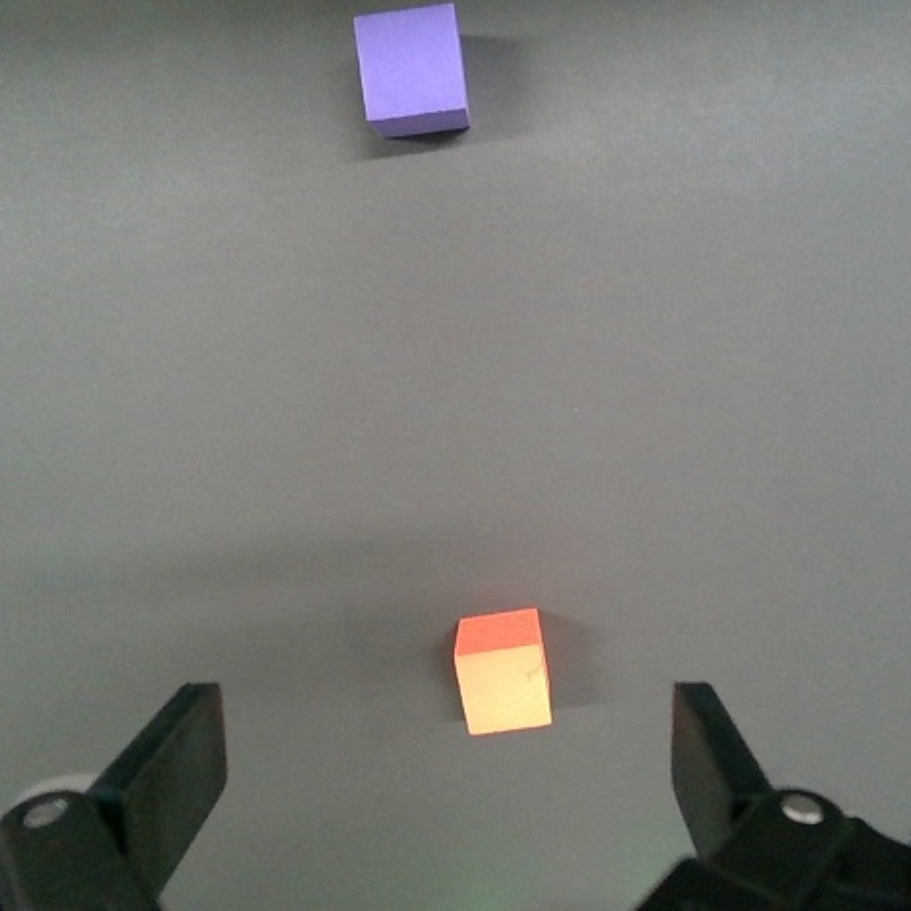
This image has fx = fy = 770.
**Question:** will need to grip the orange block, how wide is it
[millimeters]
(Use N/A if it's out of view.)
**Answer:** ~65 millimeters

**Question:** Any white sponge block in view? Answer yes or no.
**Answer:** No

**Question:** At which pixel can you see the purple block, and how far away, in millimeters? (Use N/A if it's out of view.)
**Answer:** (414, 66), 463 millimeters

